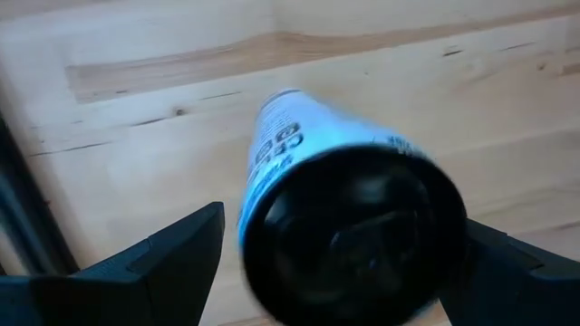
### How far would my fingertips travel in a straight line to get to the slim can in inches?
1.7 in.

